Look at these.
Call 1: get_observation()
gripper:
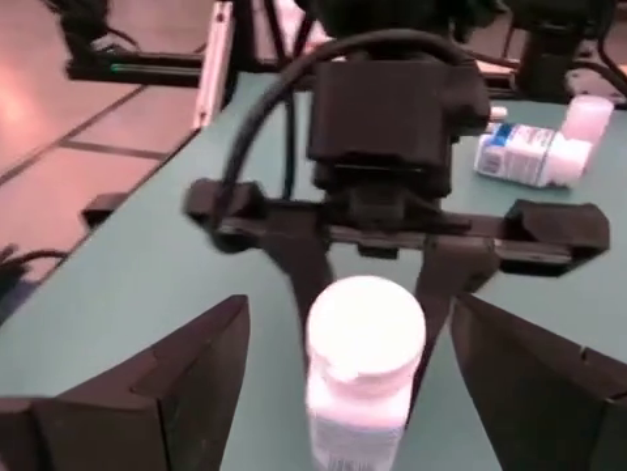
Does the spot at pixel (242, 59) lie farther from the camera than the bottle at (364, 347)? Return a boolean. true
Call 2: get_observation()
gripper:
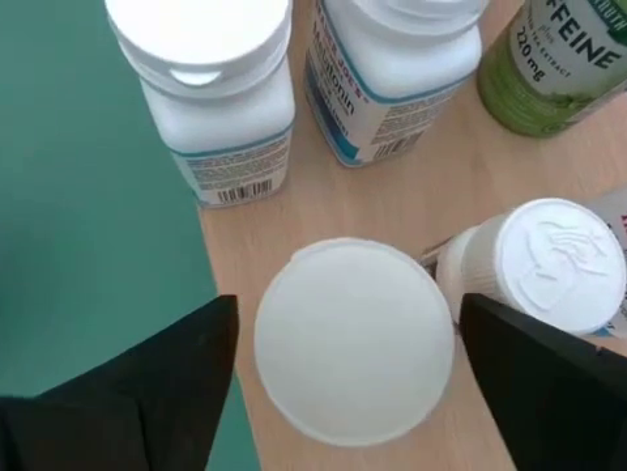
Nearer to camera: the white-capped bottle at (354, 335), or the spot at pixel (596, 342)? white-capped bottle at (354, 335)
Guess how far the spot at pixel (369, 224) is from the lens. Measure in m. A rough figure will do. 0.17
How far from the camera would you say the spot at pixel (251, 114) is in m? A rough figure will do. 0.10
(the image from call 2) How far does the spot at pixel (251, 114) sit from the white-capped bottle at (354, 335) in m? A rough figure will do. 0.06
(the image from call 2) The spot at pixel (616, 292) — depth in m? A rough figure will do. 0.10
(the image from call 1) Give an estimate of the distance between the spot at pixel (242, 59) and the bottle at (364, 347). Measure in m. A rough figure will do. 0.49
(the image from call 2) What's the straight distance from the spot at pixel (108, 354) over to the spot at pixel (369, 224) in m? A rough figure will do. 0.21
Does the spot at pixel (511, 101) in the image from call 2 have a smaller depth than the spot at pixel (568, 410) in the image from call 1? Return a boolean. false
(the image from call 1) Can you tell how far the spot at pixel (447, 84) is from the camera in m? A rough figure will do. 0.14
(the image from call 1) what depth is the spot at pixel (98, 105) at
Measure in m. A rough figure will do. 2.58
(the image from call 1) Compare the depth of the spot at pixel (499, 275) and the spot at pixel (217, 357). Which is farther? spot at pixel (499, 275)
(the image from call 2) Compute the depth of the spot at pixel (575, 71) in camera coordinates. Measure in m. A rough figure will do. 0.14
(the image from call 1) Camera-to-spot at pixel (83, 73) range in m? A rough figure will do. 0.60
